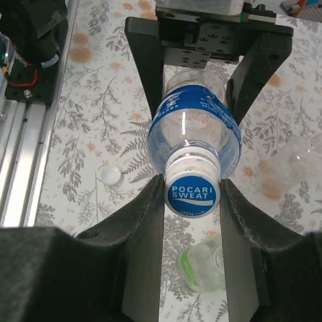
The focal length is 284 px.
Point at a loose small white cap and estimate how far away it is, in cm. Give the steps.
Position in the image: (111, 176)
Endpoints: (99, 175), (121, 175)
Apparent span = 121 - 99 = 22 px
Real span ≈ 3.3 cm
Depth = focal length * real span / apparent span = 284 * 3.3 / 22 = 42.6 cm
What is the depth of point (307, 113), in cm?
62.0
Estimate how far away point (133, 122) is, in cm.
50.2
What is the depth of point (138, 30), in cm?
17.4
